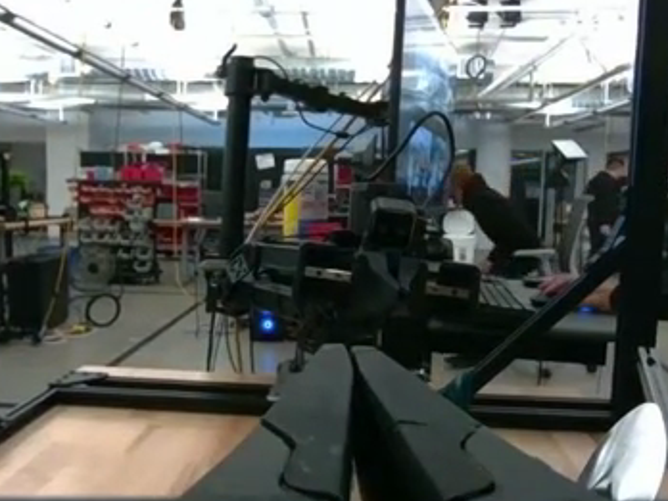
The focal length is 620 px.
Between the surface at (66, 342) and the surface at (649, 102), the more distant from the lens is the surface at (66, 342).
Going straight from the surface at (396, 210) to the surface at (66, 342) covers 3.46 m.
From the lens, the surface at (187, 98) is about 4.59 m away.
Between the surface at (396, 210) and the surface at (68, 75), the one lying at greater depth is the surface at (68, 75).
